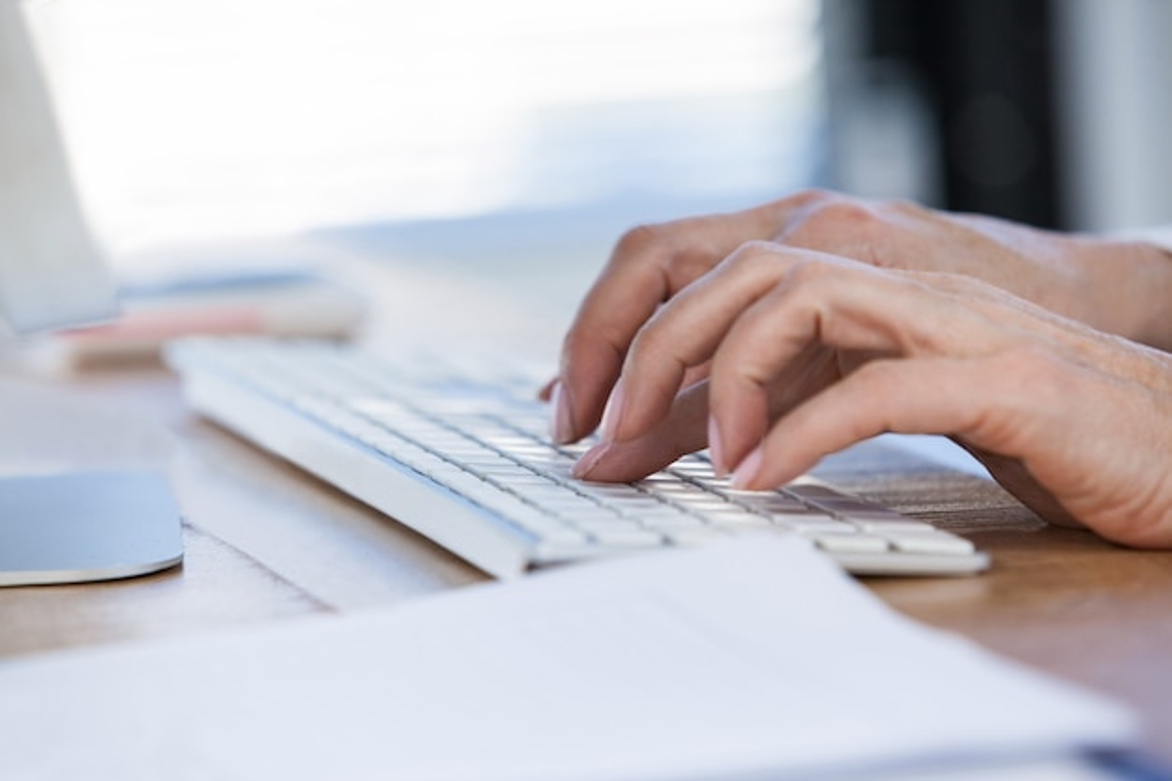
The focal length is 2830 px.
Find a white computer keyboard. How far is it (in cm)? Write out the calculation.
Location: (510, 463)
Edges: (167, 356), (987, 564)
Apparent span = √((987 - 167)² + (564 - 356)²) = 846 px
Actual span ≈ 22.0 cm
Distance = focal length × actual span / apparent span = 2830 × 22.0 / 846 = 73.6 cm
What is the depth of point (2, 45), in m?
0.790
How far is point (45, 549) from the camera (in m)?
0.705
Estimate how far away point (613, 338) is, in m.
0.798
